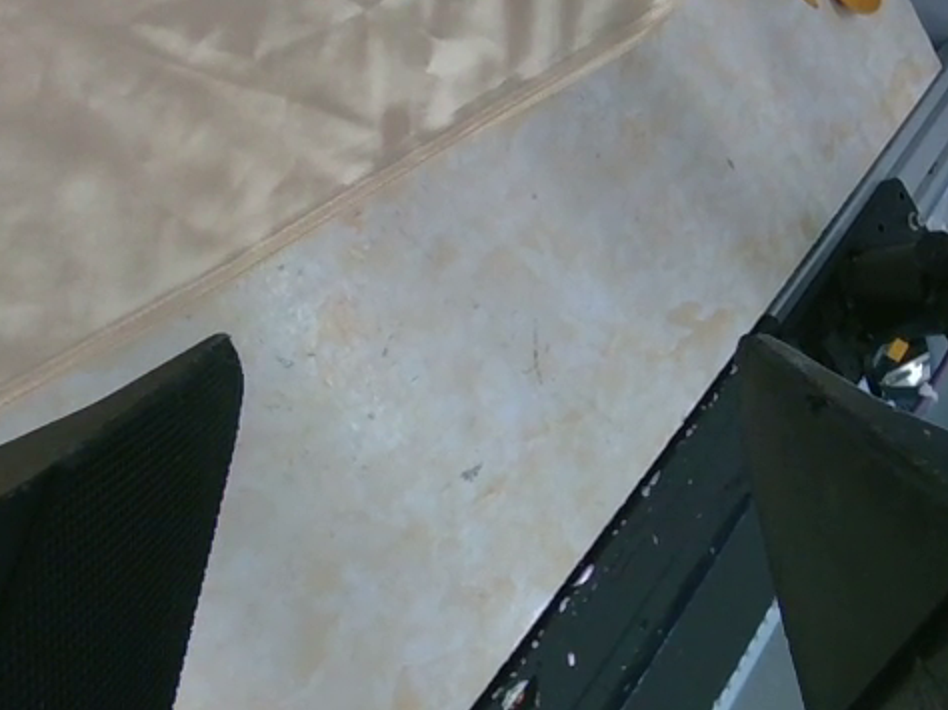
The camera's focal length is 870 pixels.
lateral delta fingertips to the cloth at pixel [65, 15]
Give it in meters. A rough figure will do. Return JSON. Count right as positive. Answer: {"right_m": -0.16}
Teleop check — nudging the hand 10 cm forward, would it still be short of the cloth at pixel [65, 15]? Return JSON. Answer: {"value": true}
